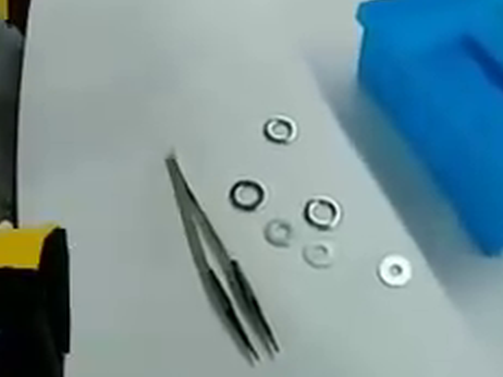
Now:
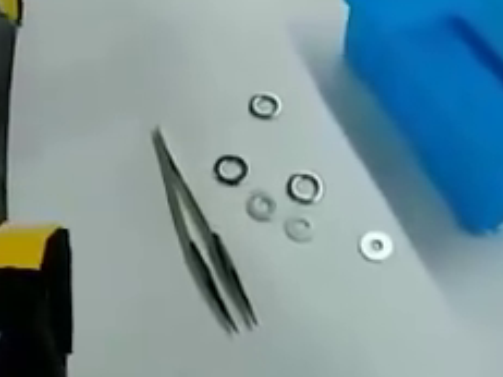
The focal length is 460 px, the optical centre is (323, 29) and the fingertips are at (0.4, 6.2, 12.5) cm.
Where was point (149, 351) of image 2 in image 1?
out of view
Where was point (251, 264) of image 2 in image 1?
[270, 291]
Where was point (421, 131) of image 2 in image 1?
[436, 154]
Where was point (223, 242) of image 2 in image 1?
[241, 270]
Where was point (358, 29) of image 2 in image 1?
[372, 51]
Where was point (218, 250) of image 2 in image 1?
[237, 277]
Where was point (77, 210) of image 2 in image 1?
[87, 232]
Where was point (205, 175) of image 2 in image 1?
[222, 201]
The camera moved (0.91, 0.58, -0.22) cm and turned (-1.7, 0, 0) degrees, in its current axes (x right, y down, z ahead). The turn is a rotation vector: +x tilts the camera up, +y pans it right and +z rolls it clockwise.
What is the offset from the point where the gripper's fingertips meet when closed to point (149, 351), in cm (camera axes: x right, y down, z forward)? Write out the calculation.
Same point in image 1: out of view, so can't triangulate
Depth ~ 15.2 cm
Right of the camera ~ -7.5 cm
Down from the camera ~ 13.9 cm
From the fingertips = (right, down, depth) - fingertips = (-7.5, 13.9, 15.2) - (0.4, 6.2, 12.5) = (-7.9, 7.7, 2.7) cm
If I closed now, would that point be between the fingertips? no
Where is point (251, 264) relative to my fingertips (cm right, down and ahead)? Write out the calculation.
Same point in image 1: (270, 291)
Lens distortion: large, but it has little effect on this depth
Without the rotation = (270, 291) rotated by (1.7, 0, 0) degrees = (271, 273)
Disparity in x = 271 - 251 = 20 px
Pixels from centre = 271 - 323 = -52 px
Depth = (focal length * move right - pixels from centre * move ahead) / disparity = (460 * 0.91 - (-52) * (-0.22)) / 20 = (418.6 - 11.44) / 20 = 407.16 / 20 = 20.4 cm
Right of the camera ~ -3.5 cm
Down from the camera ~ 11.6 cm
From the fingertips = (right, down, depth) - fingertips = (-3.5, 11.6, 20.4) - (0.4, 6.2, 12.5) = (-3.9, 5.4, 7.9) cm
If I closed now, would that point be between the fingertips? no
